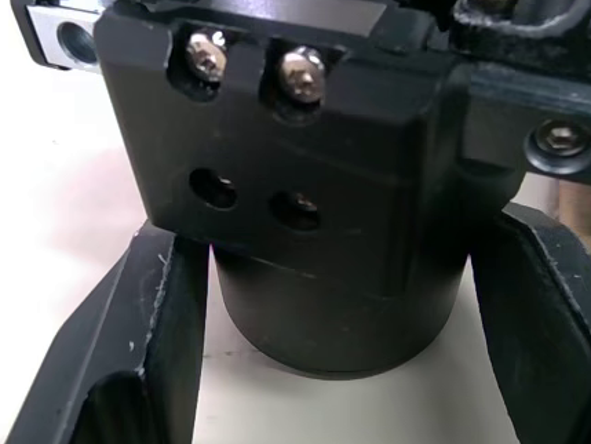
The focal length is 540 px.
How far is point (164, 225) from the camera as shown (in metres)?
0.065

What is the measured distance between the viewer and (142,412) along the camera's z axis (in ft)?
0.204

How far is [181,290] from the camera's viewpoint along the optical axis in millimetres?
71

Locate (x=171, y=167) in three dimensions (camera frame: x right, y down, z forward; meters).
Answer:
(-0.014, -0.006, 0.061)

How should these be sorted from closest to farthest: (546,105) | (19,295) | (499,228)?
1. (546,105)
2. (499,228)
3. (19,295)

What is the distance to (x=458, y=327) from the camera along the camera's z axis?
10.3 cm

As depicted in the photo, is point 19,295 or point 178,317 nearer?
point 178,317

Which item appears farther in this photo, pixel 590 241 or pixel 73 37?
pixel 590 241

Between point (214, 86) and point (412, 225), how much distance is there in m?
0.025

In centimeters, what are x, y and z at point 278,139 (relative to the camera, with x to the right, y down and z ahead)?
(-0.2, -0.8, 5.4)

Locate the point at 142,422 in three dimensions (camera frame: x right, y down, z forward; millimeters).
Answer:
(-17, 23, 63)

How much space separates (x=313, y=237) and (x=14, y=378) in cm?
6.8

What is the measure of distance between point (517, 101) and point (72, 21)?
0.054 meters

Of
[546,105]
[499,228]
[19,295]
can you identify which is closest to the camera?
[546,105]

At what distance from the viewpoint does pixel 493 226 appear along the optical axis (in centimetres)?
8.0

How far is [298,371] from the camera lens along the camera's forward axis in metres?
0.099

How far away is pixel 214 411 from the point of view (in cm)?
9.4

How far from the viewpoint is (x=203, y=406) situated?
0.312 ft

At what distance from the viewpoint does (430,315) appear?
3.51 inches

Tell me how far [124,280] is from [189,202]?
0.015 metres

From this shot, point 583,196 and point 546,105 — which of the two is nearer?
point 546,105

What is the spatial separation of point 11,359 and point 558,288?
91mm
